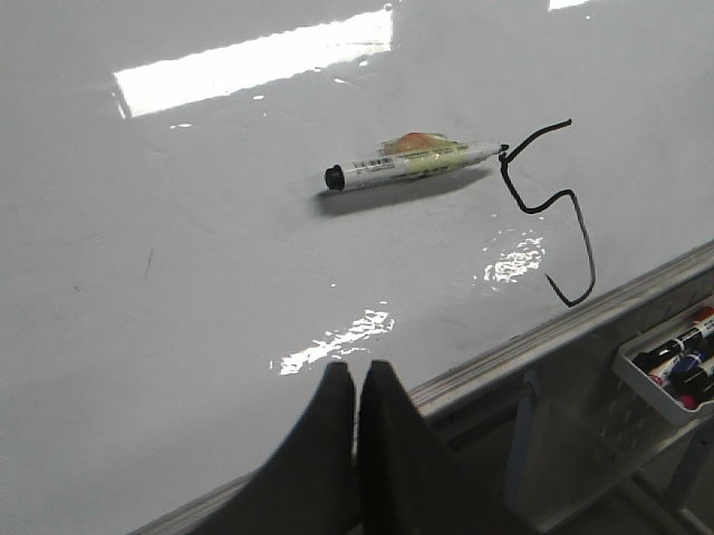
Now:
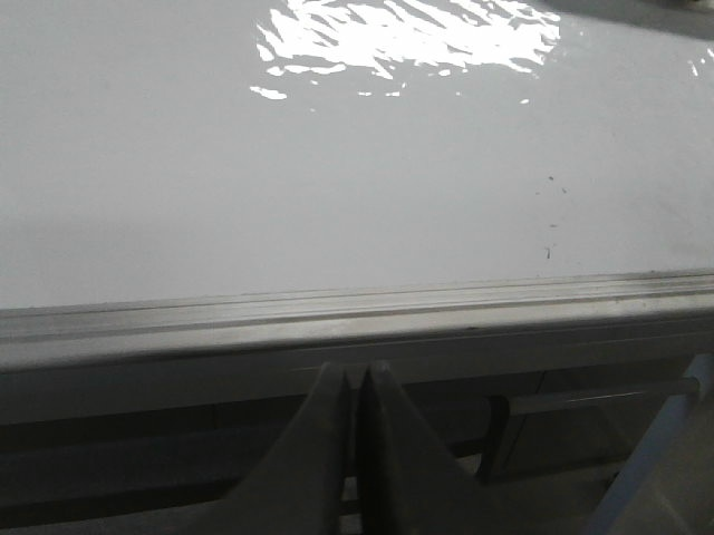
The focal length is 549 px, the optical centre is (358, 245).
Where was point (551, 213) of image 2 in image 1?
[372, 358]
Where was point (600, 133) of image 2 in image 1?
[390, 289]
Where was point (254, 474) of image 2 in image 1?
on the gripper
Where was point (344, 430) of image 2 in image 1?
on the gripper
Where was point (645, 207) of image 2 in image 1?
[434, 328]
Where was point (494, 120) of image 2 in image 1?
[316, 309]
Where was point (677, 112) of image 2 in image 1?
[438, 252]
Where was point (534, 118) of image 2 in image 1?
[343, 297]
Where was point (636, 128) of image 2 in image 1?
[413, 276]
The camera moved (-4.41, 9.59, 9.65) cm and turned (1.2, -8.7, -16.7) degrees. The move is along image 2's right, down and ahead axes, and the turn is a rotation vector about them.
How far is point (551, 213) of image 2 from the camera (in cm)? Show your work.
In image 1: (372, 358)
Lens distortion: small
Corrected for the turn = (372, 358) rotated by (-1.2, 8.7, 16.7) degrees = (420, 383)
Disparity in y = 383 − 213 = 170 px
Pixels from centre = 383 − 245 = 138 px
Depth = (focal length × move down − pixels from centre × move ahead) / disparity = (549 × 9.59 − 138 × 9.65) / 170 = (5264.91 − 1331.7) / 170 = 3933.21 / 170 = 23.1 cm
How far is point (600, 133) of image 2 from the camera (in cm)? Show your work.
In image 1: (390, 289)
Lens distortion: small
Corrected for the turn = (390, 289) rotated by (-1.2, 8.7, 16.7) degrees = (458, 321)
Disparity in y = 321 − 133 = 188 px
Pixels from centre = 321 − 245 = 76 px
Depth = (focal length × move down − pixels from centre × move ahead) / disparity = (549 × 9.59 − 76 × 9.65) / 188 = (5264.91 − 733.4) / 188 = 4531.51 / 188 = 24.1 cm
